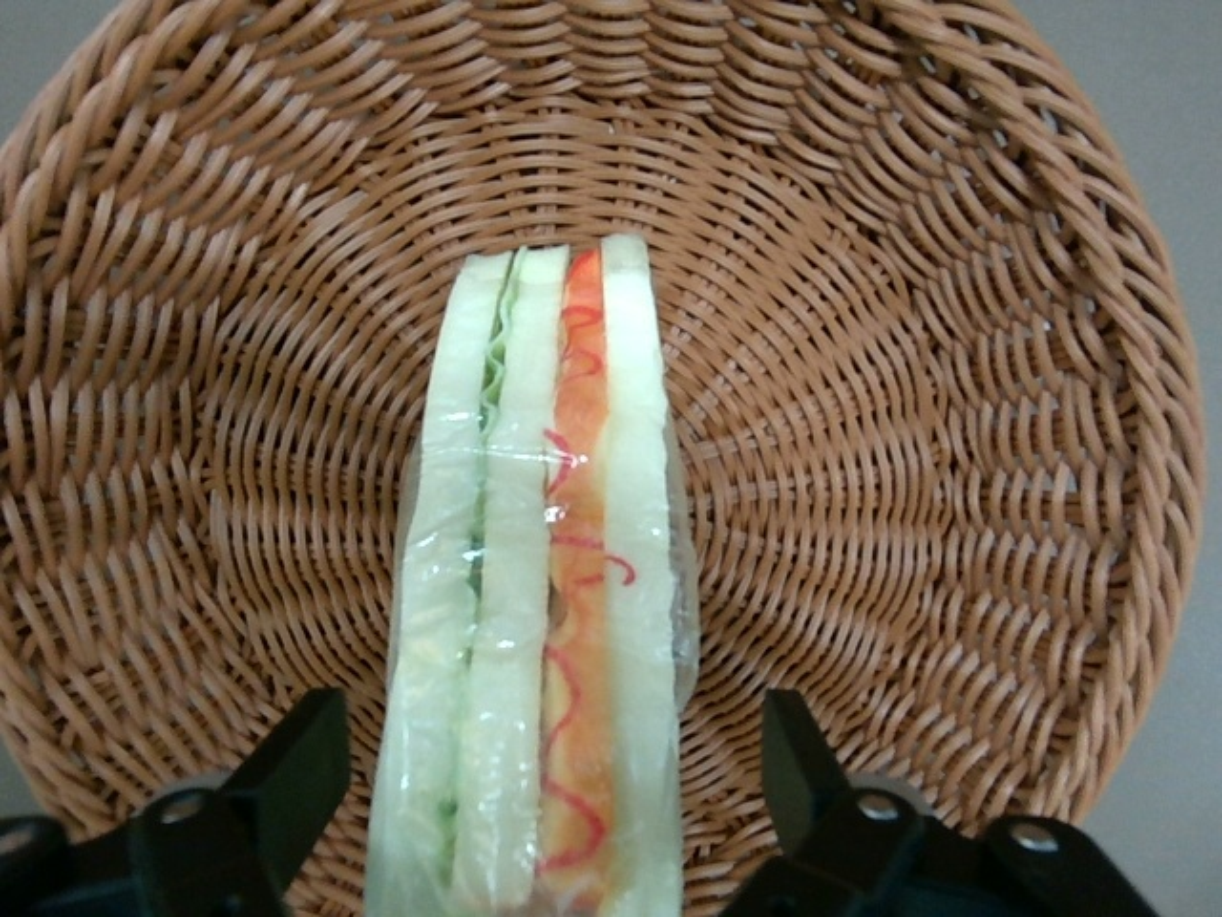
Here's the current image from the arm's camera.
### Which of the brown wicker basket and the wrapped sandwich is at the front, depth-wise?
the wrapped sandwich

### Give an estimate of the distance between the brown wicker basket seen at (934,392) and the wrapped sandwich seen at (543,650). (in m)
0.145 meters

